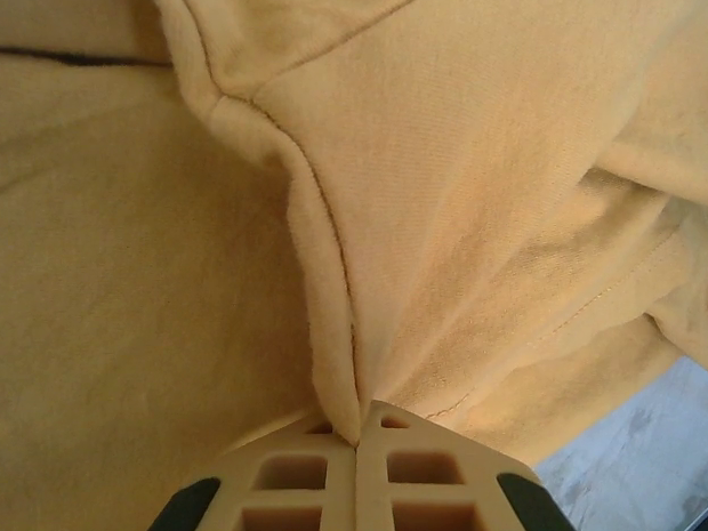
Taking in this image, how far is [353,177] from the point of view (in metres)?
0.08

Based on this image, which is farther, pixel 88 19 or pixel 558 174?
pixel 558 174

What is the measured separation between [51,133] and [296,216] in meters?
0.04

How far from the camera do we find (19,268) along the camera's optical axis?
69mm

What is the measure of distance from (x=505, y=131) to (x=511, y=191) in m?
0.01

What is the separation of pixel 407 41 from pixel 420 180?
0.082ft

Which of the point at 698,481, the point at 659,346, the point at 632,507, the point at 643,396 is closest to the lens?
the point at 659,346

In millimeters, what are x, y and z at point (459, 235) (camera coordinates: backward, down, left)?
(-100, -7, -24)

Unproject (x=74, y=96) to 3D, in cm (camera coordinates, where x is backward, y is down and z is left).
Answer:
(-6.7, -2.6, 4.3)

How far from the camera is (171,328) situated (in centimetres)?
8.3

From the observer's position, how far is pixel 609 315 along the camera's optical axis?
146mm

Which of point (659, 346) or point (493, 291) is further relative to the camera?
point (659, 346)

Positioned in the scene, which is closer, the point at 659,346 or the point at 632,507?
the point at 659,346

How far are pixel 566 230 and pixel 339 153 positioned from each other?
8.3 cm

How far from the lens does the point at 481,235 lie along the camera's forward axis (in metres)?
0.10

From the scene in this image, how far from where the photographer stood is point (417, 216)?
0.284ft

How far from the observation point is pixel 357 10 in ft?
0.25

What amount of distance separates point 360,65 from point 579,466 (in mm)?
200

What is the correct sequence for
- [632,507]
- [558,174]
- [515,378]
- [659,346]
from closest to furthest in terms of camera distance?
1. [558,174]
2. [515,378]
3. [659,346]
4. [632,507]

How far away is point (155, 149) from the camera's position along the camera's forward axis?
7.5 cm

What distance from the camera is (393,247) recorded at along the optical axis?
8.5 cm

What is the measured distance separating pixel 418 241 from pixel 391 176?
1.5 cm

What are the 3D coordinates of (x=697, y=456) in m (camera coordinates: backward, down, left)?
(-0.286, 0.122, -0.220)
